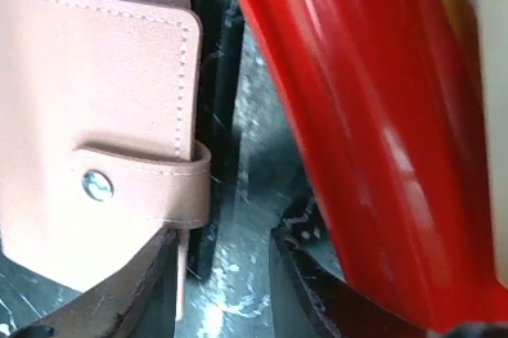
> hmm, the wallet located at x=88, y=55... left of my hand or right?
Looks like left.
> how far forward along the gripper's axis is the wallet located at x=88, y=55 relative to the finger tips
I'd say 1.1in.
